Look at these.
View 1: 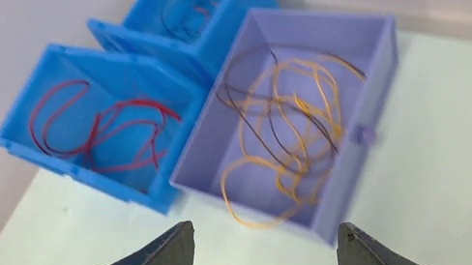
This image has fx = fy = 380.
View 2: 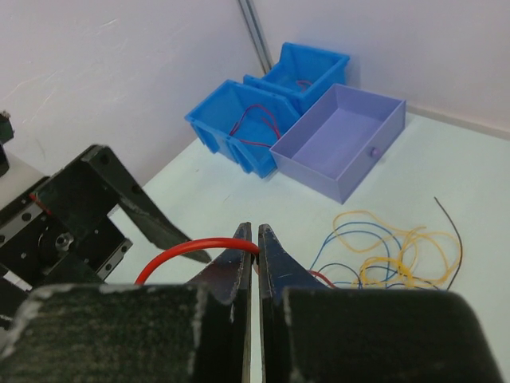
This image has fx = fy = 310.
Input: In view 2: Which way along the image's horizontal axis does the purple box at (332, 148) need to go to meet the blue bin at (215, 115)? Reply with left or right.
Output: left
